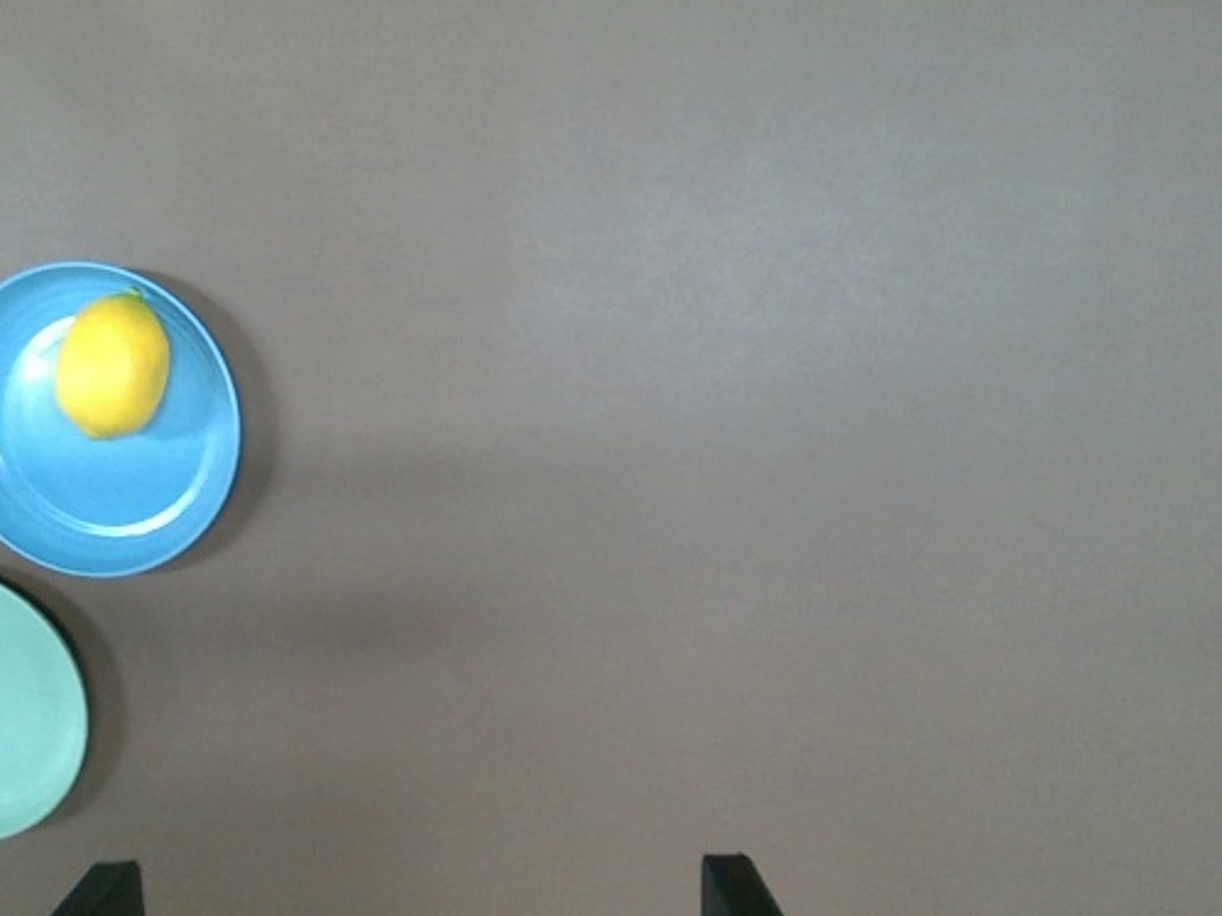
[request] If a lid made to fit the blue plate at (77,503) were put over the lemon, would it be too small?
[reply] No
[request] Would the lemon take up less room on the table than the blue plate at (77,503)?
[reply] Yes
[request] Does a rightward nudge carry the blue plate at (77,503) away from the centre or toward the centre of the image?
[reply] Toward the centre
